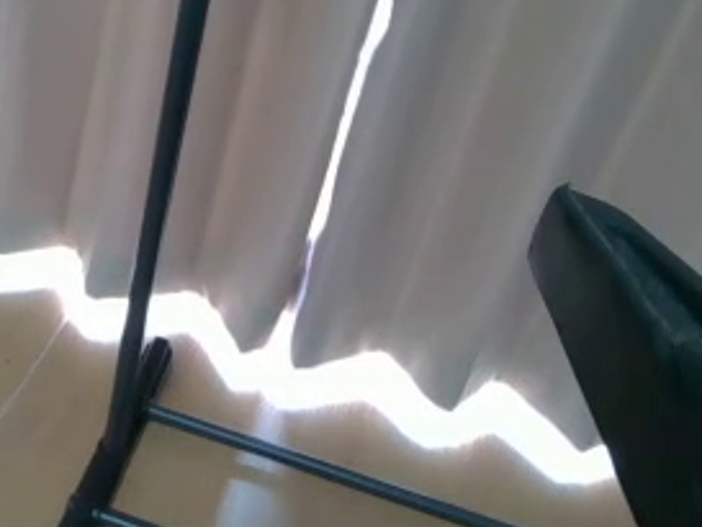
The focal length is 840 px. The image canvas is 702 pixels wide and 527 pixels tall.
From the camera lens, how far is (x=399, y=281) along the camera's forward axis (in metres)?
1.017

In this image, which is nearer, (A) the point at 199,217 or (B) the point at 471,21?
(B) the point at 471,21

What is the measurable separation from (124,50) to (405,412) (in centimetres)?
55.5

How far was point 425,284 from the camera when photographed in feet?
3.314

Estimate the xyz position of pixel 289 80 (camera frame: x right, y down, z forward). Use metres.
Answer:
(-0.068, -0.194, 0.892)

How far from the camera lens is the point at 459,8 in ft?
2.713

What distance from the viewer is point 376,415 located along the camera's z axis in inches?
42.18

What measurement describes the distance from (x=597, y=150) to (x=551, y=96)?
7.8cm

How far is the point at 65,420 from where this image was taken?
2.987 feet

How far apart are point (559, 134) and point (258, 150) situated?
1.016ft

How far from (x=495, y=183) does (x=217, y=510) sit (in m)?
0.451

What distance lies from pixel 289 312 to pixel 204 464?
0.221m

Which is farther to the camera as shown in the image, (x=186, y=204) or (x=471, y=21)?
(x=186, y=204)

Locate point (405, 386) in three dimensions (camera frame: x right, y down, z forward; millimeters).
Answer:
(61, 153, 1087)

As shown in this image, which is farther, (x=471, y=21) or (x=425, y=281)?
(x=425, y=281)

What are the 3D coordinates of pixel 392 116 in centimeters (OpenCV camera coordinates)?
(3.7, -15.1, 88.3)

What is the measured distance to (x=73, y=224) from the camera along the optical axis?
3.442 ft

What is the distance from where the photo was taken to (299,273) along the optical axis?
1011 millimetres

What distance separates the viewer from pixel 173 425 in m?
0.956

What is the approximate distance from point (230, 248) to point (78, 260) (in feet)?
0.696

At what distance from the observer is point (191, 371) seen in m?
1.037
